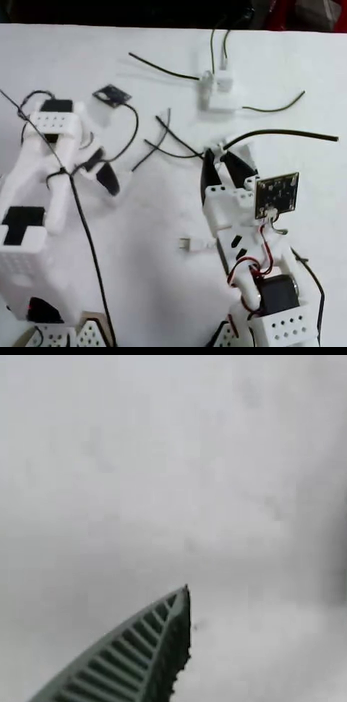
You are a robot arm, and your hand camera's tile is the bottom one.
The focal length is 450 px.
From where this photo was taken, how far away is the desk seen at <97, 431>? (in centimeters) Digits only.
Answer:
12.5
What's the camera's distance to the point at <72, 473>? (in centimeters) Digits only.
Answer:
13.1
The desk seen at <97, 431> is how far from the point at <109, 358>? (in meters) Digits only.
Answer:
0.019
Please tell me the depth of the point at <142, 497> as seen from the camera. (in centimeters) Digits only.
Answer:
13.1
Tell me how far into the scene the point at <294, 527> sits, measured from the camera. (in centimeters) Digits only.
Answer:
13.0
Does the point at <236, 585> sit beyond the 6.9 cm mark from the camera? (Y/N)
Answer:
Y
